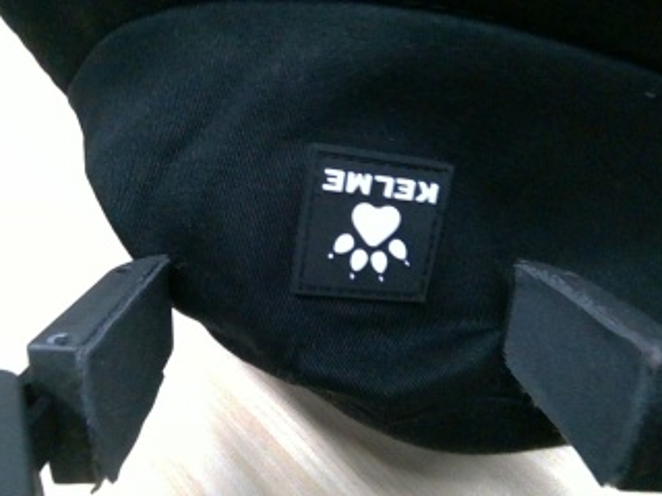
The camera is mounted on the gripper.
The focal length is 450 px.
Does the square label surpass 3 inches in width? Write 1 for yes and 0 for no.
=> 0
Please give distance of the crown at (435, 135) from the square label at (373, 220).
=> 0.7 inches
